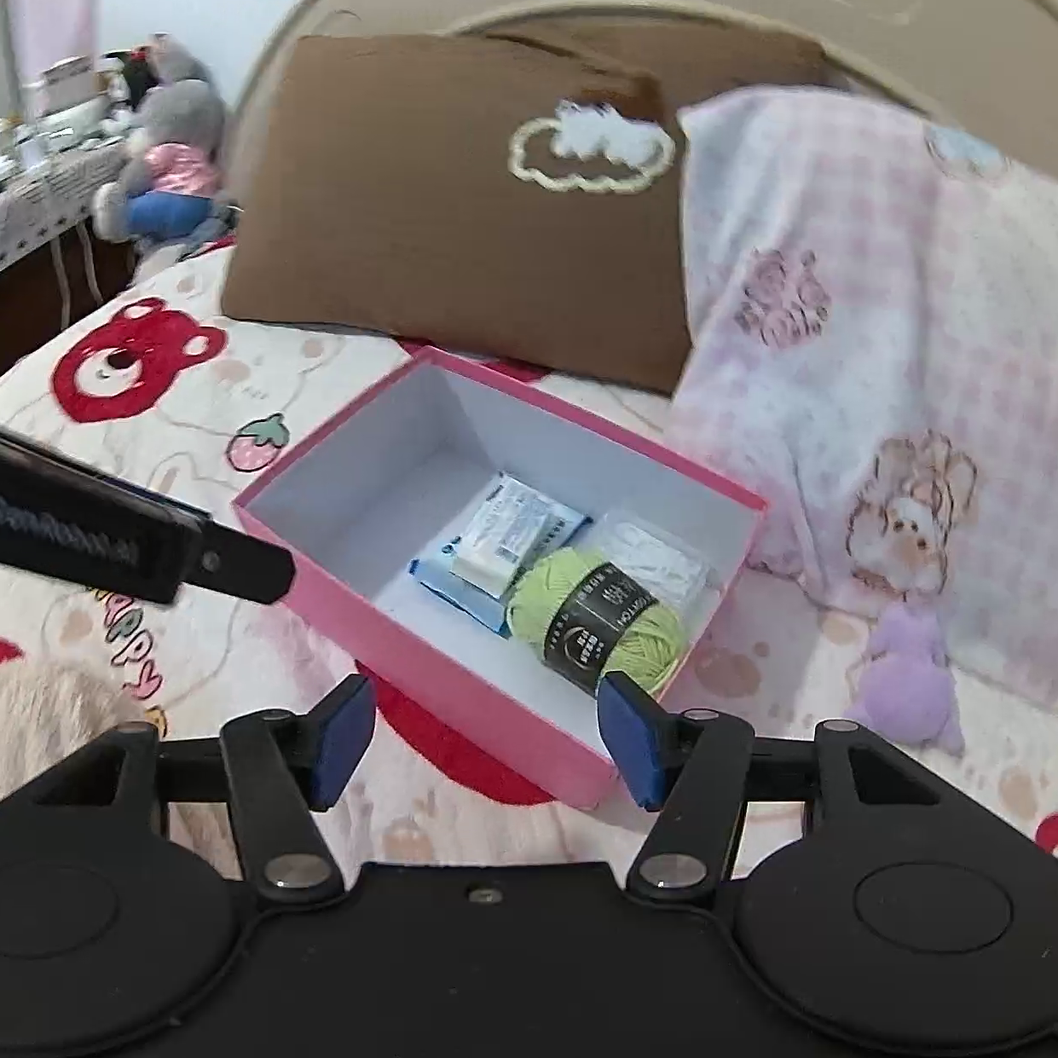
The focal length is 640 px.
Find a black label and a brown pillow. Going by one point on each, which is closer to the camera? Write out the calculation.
Black label: pixel (598, 623), depth ≈ 35.8 cm
Brown pillow: pixel (453, 210), depth ≈ 53.6 cm
Compare the depths: 35.8 < 53.6
Answer: black label
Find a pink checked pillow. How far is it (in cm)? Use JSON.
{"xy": [939, 363], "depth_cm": 34.1}
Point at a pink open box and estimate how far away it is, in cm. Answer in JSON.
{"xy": [419, 653], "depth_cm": 33.7}
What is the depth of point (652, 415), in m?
0.549
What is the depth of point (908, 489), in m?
0.368
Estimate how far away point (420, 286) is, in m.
0.581
